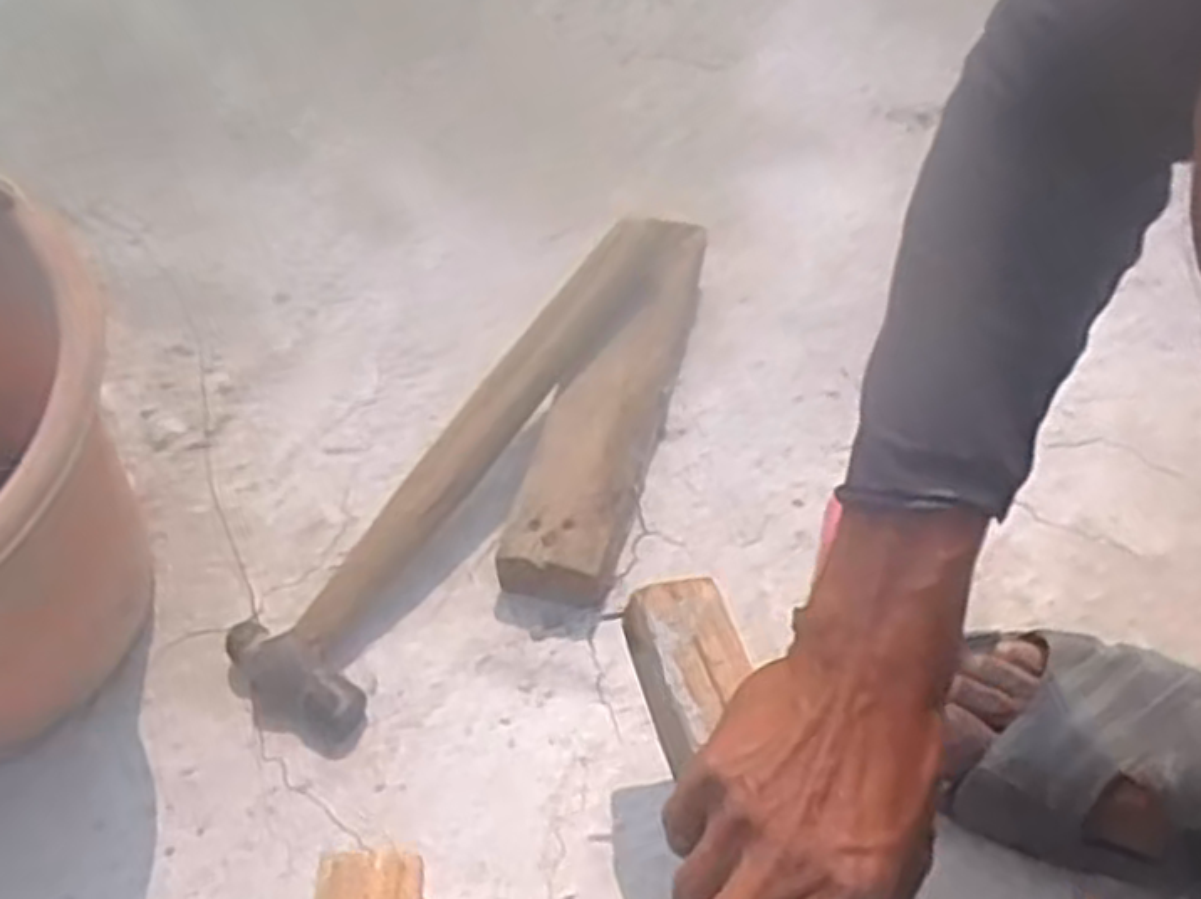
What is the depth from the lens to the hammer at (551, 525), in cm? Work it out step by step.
Edge pixels: (707, 234), (261, 707)
Physical size parallel to the image plane ≈ 35.9 cm
Size in pixels = √((707 - 261)² + (707 - 234)²) = 650 px
Focal length ≈ 1150 px
Depth = focal length × physical size / size in pixels = 1150 × 35.9 / 650 = 63.5 cm
